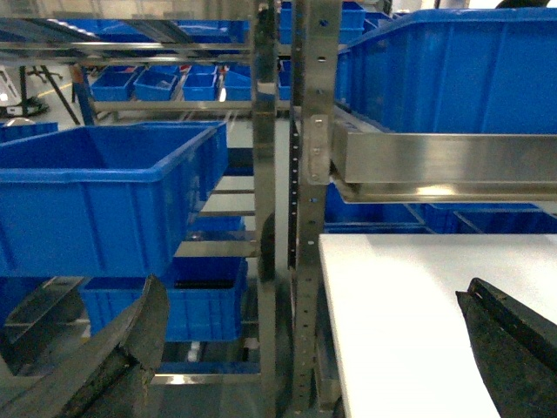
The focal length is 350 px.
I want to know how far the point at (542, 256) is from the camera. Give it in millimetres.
534 millimetres

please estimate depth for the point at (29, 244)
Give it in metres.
0.501 metres

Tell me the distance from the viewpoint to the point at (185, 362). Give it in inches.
36.6 inches

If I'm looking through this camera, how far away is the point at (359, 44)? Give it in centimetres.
74.2 centimetres

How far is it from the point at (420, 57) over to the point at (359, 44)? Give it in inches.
13.4 inches

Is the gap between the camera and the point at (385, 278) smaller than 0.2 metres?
No

